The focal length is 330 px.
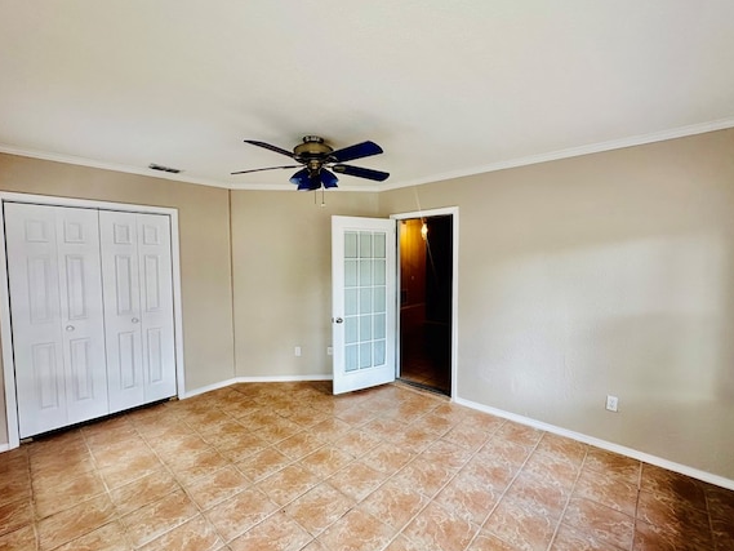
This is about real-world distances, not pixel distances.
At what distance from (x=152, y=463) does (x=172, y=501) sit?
569 millimetres

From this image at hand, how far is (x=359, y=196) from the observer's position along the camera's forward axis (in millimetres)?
4212

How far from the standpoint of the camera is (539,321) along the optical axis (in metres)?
2.95

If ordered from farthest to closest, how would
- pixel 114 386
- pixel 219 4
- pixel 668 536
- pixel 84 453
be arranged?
pixel 114 386 > pixel 84 453 > pixel 668 536 > pixel 219 4

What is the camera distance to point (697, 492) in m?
2.09

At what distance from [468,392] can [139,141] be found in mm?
3797

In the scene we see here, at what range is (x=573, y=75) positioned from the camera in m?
1.63

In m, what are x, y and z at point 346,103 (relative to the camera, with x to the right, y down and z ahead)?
(-0.12, -1.02, 1.95)

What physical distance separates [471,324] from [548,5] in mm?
2729

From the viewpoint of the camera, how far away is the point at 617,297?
253 centimetres

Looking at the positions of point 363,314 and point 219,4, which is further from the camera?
point 363,314

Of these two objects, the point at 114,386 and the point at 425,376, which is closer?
the point at 114,386

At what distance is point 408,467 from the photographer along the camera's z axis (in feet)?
8.01

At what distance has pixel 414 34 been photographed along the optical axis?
1.35 metres

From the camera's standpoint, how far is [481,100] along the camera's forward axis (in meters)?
1.89

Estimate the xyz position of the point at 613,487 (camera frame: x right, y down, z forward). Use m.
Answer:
(1.71, 1.46, 2.18)

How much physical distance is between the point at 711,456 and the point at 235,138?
4.14 m

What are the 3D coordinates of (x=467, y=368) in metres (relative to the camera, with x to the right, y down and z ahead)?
(1.09, 1.00, 3.46)

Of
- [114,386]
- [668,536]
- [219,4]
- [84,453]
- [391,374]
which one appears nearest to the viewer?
[219,4]

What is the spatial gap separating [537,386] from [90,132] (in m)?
4.20

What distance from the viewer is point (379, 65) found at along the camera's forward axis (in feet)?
5.14

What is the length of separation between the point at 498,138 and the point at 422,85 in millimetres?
1061

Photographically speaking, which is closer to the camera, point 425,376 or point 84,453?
point 84,453
